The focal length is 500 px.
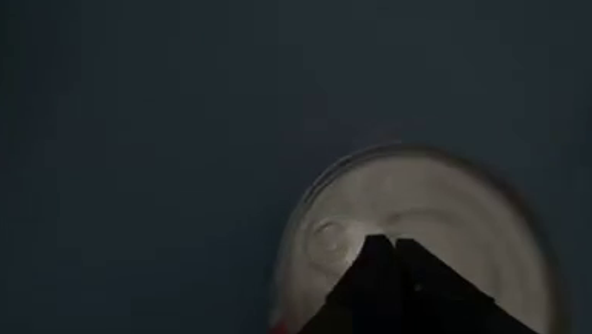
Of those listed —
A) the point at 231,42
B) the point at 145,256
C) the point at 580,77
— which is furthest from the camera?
the point at 580,77

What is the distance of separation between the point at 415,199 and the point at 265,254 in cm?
5.4

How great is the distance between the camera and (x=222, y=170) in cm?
17.5

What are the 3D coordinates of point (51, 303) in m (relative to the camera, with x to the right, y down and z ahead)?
(-0.069, 0.039, 0.150)

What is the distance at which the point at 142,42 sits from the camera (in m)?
0.191

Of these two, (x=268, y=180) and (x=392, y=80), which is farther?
(x=392, y=80)

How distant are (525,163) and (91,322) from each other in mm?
168

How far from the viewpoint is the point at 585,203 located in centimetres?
19.5

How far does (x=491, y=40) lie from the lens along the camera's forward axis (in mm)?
223

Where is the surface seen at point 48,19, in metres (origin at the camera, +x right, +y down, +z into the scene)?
(-0.087, -0.052, 0.188)

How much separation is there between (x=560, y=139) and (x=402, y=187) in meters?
0.108

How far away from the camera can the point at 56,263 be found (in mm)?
155

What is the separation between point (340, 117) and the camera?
7.55 inches

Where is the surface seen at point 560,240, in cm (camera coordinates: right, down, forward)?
(10.5, 2.9, 18.6)

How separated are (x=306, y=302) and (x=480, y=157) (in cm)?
10.3

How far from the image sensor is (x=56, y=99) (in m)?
0.176

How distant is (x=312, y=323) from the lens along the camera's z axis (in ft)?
0.221

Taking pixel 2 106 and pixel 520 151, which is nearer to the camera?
pixel 2 106

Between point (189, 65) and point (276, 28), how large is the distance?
0.038m

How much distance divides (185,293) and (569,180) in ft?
0.521

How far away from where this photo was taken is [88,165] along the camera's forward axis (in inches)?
6.64

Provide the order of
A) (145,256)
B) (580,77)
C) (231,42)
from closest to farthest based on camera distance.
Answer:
(145,256), (231,42), (580,77)

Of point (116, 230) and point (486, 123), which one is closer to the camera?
point (116, 230)
